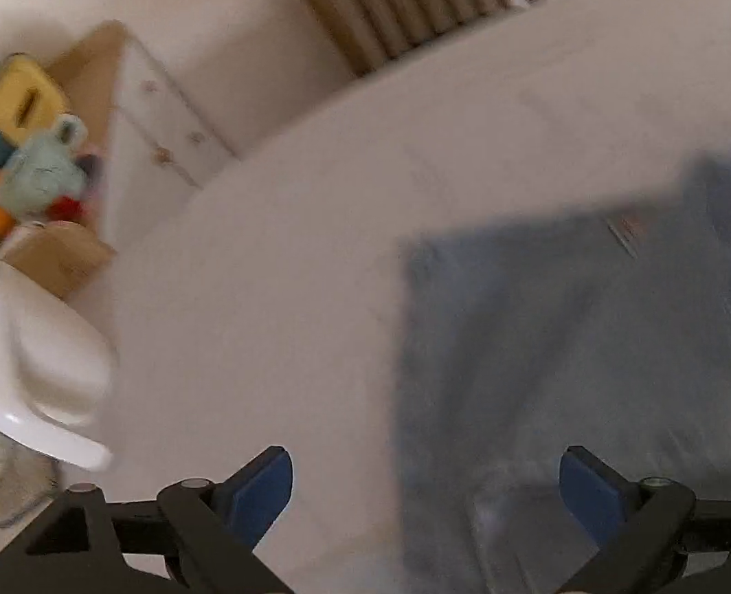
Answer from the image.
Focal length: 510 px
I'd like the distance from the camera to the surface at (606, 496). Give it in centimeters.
9.3 centimeters

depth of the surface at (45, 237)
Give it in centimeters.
38.7 centimeters

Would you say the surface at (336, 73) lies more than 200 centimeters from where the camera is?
no

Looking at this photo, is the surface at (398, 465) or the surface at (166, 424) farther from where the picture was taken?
the surface at (166, 424)

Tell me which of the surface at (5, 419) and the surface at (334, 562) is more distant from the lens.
the surface at (5, 419)

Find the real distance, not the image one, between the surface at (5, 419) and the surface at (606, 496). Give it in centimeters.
32.0 centimeters

